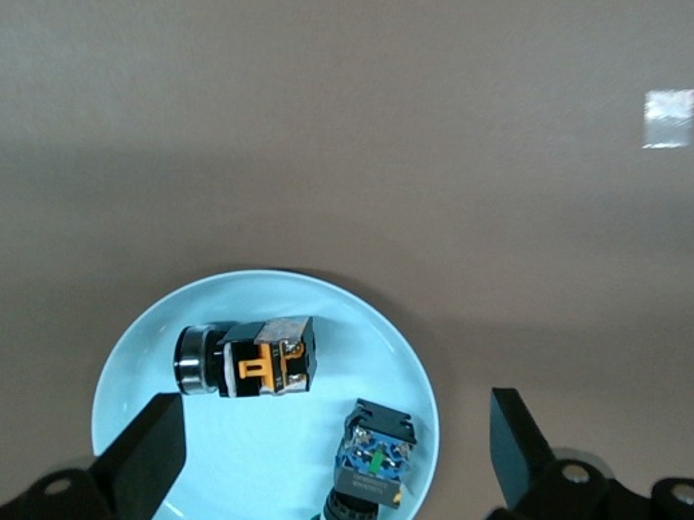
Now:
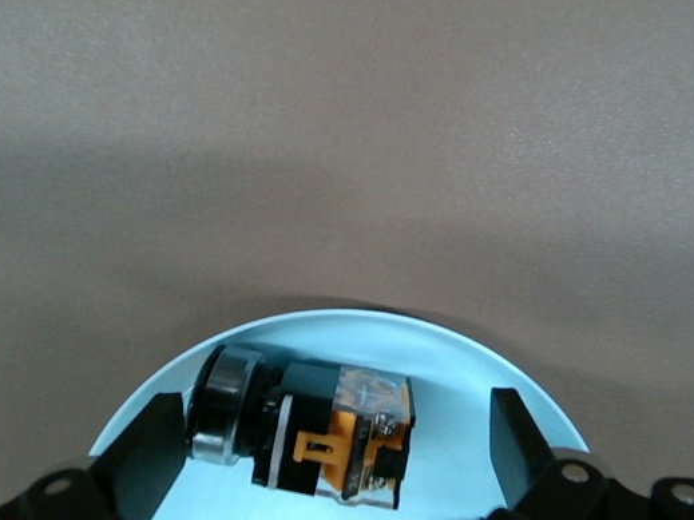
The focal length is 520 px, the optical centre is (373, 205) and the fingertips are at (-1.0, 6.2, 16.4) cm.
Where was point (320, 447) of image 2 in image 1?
[254, 367]
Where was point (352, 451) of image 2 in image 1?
[272, 364]
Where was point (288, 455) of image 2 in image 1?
[237, 376]
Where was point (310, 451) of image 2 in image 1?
[249, 370]
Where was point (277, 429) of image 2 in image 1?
[225, 362]
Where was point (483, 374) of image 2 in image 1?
[355, 311]
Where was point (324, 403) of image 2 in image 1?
[249, 341]
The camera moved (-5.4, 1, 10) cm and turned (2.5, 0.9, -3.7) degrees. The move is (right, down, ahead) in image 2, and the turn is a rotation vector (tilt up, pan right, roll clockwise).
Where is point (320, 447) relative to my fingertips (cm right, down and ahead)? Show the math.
Same point in image 1: (254, 367)
Lens distortion: small
With the camera's turn undone = (254, 367) rotated by (-2.5, -0.9, 3.7) degrees = (232, 384)
Parallax in x = 232 − 320 = -88 px
Pixels from centre = 232 − 373 = -141 px
Depth = (focal length × move right − pixels from centre × move ahead) ÷ parallax = (520 × (-5.4) − (-141) × 10) ÷ (-88) = (-2808 − (-1410)) ÷ (-88) = -1398 ÷ (-88) = 15.9 cm
Right of the camera = (x − centre x) × depth ÷ focal length = (320 − 373) × 15.9 ÷ 520 = -1.6 cm
Down from the camera = (y − centre y) × depth ÷ focal length = (447 − 205) × 15.9 ÷ 520 = 7.4 cm
From the fingertips = (right, down, depth) − fingertips = (-1.6, 7.4, 15.9) − (-1.0, 6.2, 16.4) = (-0.6, 1.2, -0.5) cm
Between the fingers? maybe
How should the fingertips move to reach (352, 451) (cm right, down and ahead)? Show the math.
Same point in image 1: (272, 364)
Lens distortion: small
With the camera's turn undone = (272, 364) rotated by (-2.5, -0.9, 3.7) degrees = (251, 382)
Parallax in x = 251 − 352 = -101 px
Pixels from centre = 251 − 373 = -122 px
Depth = (focal length × move right − pixels from centre × move ahead) ÷ parallax = (520 × (-5.4) − (-122) × 10) ÷ (-101) = (-2808 − (-1220)) ÷ (-101) = -1588 ÷ (-101) = 15.7 cm
Right of the camera = (x − centre x) × depth ÷ focal length = (352 − 373) × 15.7 ÷ 520 = -0.6 cm
Down from the camera = (y − centre y) × depth ÷ focal length = (451 − 205) × 15.7 ÷ 520 = 7.4 cm
From the fingertips = (right, down, depth) − fingertips = (-0.6, 7.4, 15.7) − (-1.0, 6.2, 16.4) = (0.4, 1.2, -0.7) cm
Between the fingers? maybe
